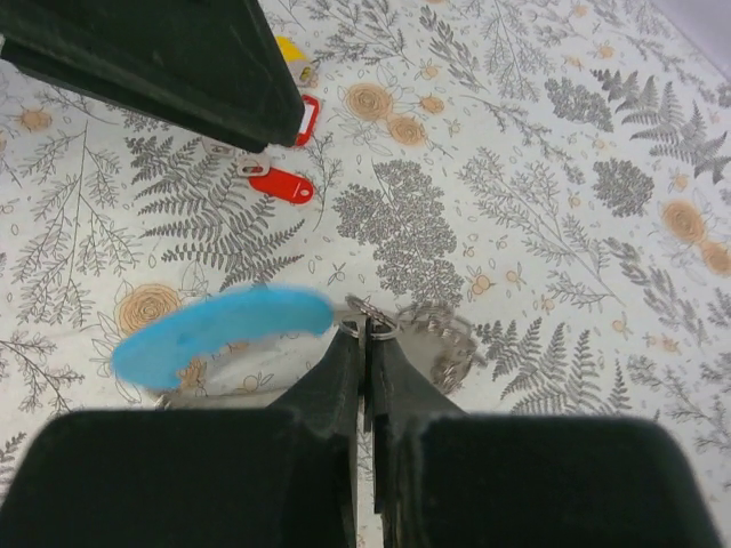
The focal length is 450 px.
Query: What's the distance to point <182, 228> from the camera position? Answer in m. Tell me briefly.
Result: The scene depth at point <182, 228> is 0.307 metres.
Query: Quick one: depth of point <91, 175>? Answer in m. Tell me briefly.
Result: The camera sees point <91, 175> at a depth of 0.310 metres.
Query: Distance of point <264, 67> from camera < 0.2 metres? Return a boolean.
Result: True
Query: How far away does point <489, 344> sit from the point where this was shot? Answer in m. Tell me briefly.
Result: The camera is separated from point <489, 344> by 0.311 metres.
